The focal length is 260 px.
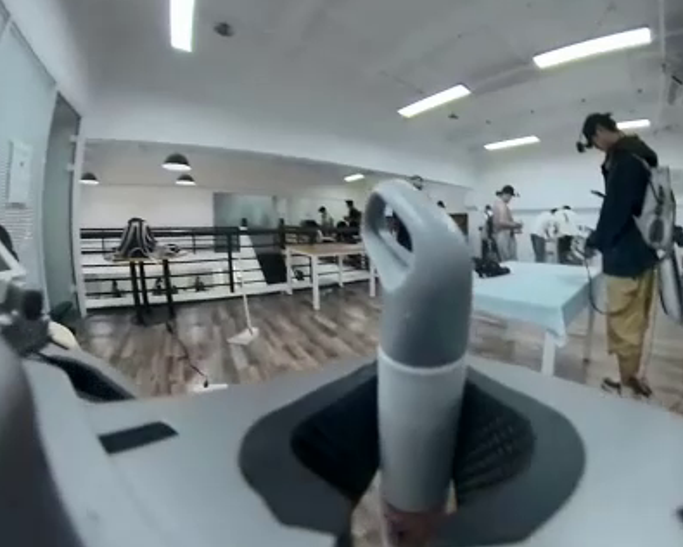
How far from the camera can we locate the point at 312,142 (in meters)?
3.963

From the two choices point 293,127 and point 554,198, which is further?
point 554,198

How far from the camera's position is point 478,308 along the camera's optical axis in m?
1.148

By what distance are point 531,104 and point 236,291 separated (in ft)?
19.747

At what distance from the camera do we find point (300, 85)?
3.637 m

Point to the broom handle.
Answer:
[421,348]

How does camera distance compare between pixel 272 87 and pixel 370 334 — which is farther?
pixel 272 87

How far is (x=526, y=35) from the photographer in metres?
1.842

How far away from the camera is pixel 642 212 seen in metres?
0.686

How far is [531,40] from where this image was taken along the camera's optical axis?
1.887 metres

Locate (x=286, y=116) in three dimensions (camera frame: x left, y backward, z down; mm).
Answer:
(970, -3686, -2336)

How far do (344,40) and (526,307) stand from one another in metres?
3.890

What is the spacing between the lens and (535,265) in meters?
1.695

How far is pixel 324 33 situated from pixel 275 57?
988mm

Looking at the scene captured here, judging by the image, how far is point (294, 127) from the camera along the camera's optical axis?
378.3cm

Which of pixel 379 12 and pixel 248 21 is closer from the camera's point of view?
pixel 379 12

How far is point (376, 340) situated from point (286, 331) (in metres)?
0.935

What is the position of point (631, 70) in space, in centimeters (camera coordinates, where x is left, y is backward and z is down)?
(-389.5, -143.7, -277.2)
